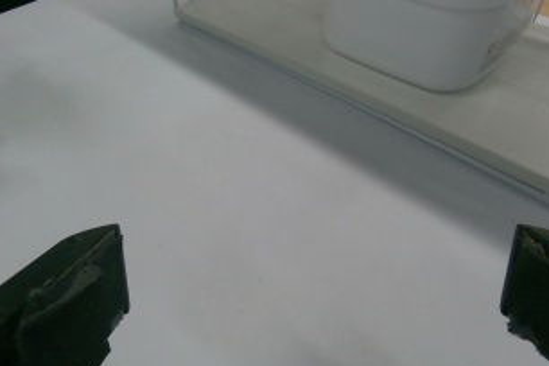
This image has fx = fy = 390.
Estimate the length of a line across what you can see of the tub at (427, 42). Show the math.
Actual size ≈ 11.3 cm
Opposite edges: (331, 46), (508, 46)
Apparent size = 508 - 331 = 177 px
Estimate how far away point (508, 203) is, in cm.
21.0
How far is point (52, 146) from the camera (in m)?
0.265
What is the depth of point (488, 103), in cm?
23.7
